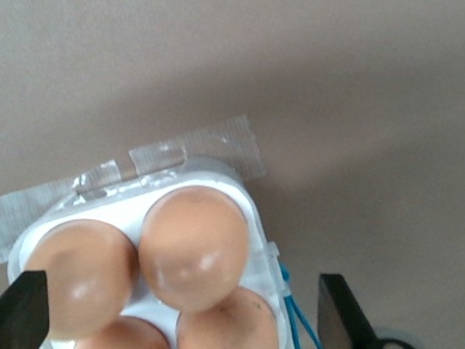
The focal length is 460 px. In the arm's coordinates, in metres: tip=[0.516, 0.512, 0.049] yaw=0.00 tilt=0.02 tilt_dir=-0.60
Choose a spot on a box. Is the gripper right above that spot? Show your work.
Box: at (233, 181)
Spot straight below the gripper: (187, 283)
Error right in the picture ≈ 0.018 m
Error up in the picture ≈ 0.030 m
Picture right, in the arm's axes = (cos(yaw), sin(yaw)) = (cos(0.00), sin(0.00)) = (1.000, 0.000)
Picture up, in the arm's axes = (-sin(yaw), cos(yaw)) = (0.000, 1.000)
Move = error right × picture right + error up × picture up = 0.018 × (1.000, 0.000) + 0.030 × (0.000, 1.000) = (0.018, 0.030) m
Goal = tip + move = (0.516, 0.512) + (0.018, 0.030) = (0.534, 0.542) m
Length of the move = √(0.018² + 0.030²) = 0.035 m
Lined up (within 0.02 m)? 0.035 ≥ 0.02, so no
